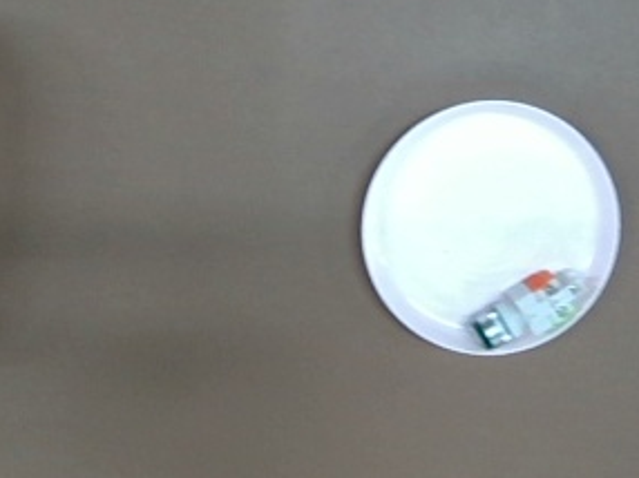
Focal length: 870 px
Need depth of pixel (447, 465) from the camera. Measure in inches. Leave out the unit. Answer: 26.0
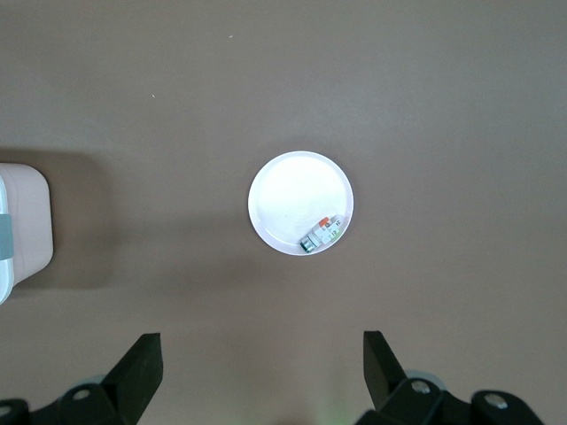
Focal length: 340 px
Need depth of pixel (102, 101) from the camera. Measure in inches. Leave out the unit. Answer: 23.3
